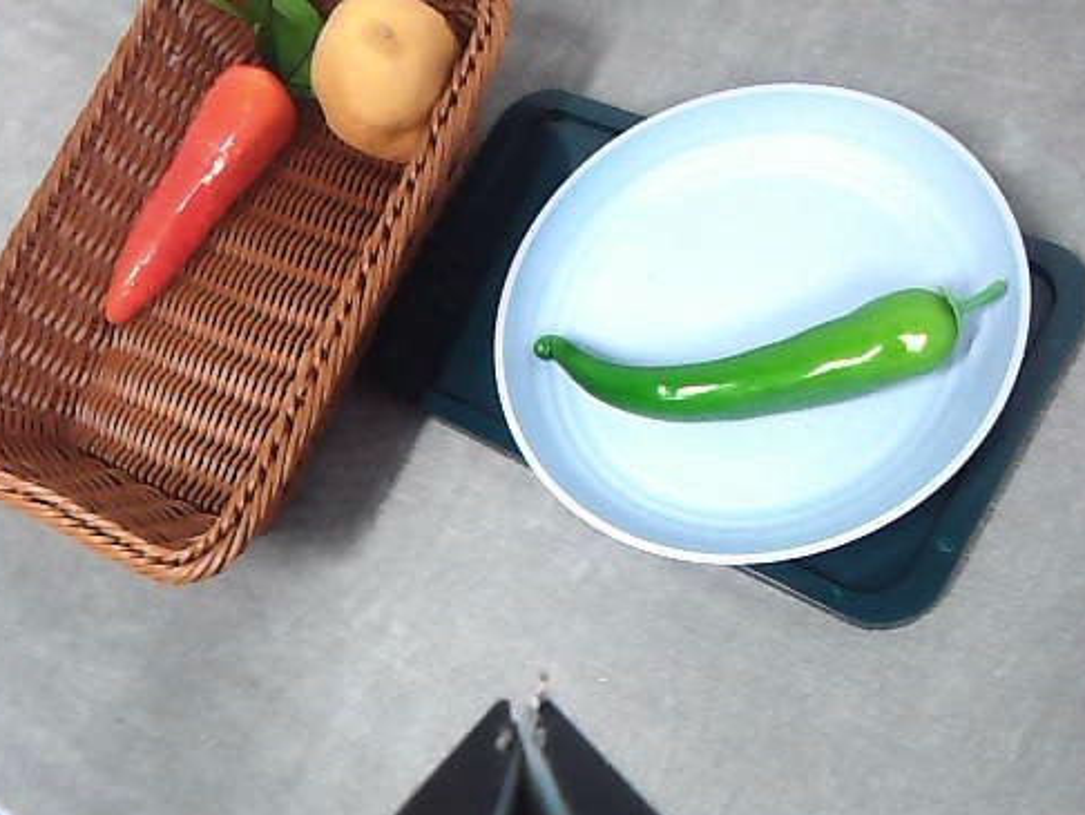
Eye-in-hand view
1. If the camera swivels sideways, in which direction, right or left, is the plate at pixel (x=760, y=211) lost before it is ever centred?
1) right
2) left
2)
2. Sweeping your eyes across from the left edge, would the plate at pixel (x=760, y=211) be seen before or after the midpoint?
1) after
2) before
1)
